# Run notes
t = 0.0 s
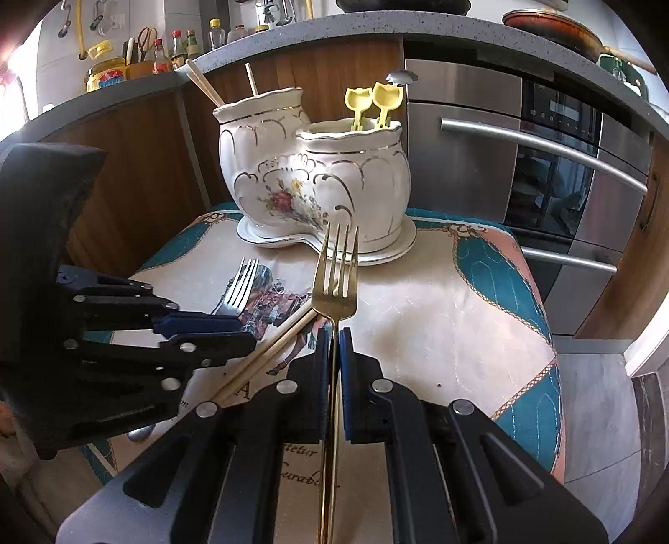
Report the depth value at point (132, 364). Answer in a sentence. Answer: Point (132, 364) sits about 3.2 inches away.
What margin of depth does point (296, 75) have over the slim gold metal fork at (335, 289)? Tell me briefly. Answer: Just about 7.9 inches.
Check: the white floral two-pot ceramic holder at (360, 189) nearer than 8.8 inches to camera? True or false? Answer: true
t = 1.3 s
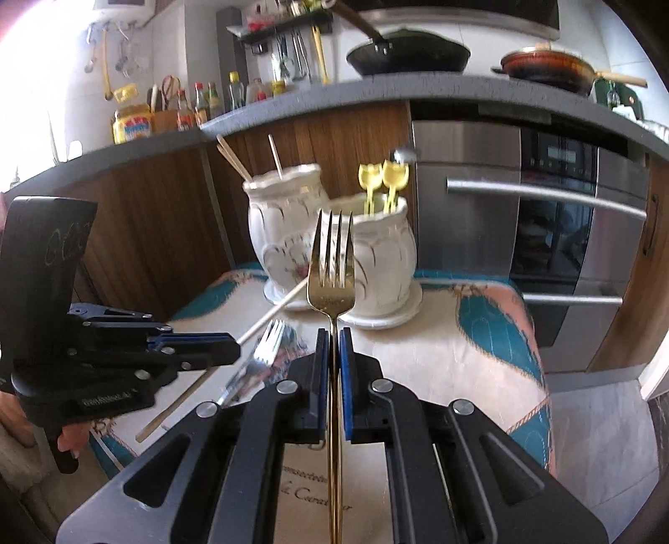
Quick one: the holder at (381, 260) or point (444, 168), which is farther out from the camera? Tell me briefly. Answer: Point (444, 168), I'd say.
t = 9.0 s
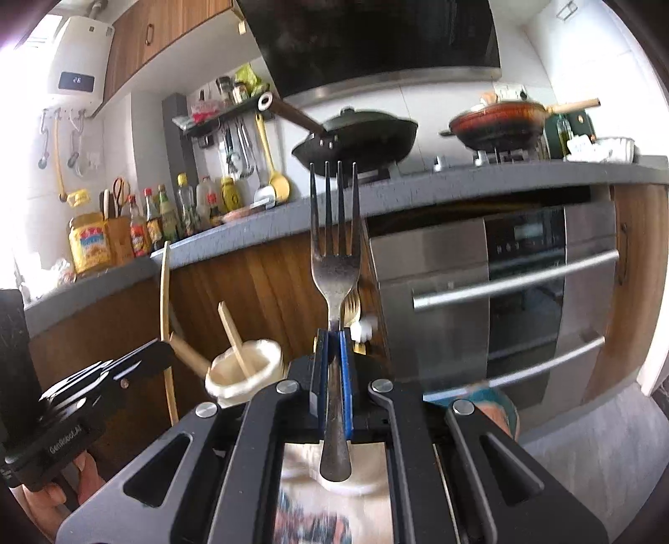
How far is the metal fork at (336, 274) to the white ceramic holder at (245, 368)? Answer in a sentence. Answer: I get 7.2 inches.
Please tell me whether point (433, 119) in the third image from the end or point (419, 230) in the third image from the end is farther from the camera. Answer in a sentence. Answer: My answer is point (433, 119) in the third image from the end.
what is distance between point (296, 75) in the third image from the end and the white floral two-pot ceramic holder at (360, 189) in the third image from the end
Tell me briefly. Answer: Looks like 13.9 inches.
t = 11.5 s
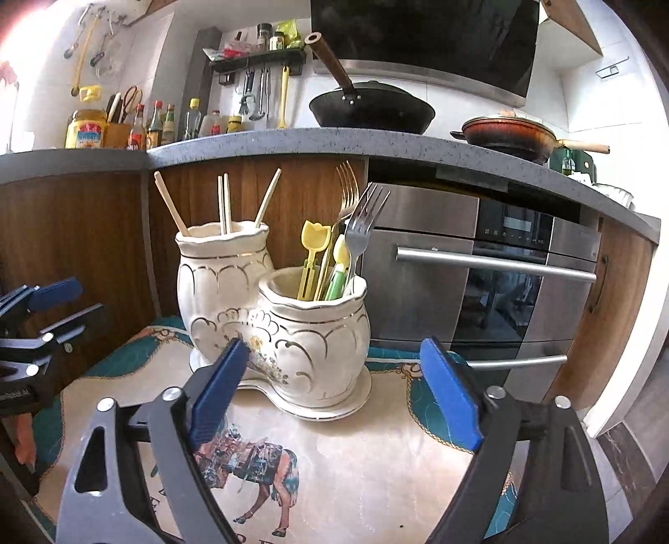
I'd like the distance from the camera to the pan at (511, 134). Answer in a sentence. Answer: That's 19.4 inches.
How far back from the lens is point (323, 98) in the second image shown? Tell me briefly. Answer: Around 14.7 inches.
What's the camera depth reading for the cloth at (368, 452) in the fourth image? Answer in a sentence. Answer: Its depth is about 6.6 inches.
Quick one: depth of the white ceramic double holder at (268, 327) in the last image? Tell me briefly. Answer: 6.9 inches from the camera.
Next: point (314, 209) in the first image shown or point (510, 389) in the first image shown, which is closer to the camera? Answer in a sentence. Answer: Point (510, 389) in the first image shown is nearer the lens.
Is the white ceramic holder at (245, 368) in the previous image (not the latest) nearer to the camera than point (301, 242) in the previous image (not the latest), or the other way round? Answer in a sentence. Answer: The nearer one is the white ceramic holder at (245, 368) in the previous image (not the latest).
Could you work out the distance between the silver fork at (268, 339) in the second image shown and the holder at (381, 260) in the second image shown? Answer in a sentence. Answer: It comes to 5.8 inches.
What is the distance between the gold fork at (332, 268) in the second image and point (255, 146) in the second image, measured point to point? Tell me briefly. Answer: Approximately 18.3 inches.
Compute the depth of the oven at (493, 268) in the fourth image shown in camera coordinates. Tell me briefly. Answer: Estimated at 14.7 inches.
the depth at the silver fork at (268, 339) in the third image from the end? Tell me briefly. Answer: Around 10.4 inches.
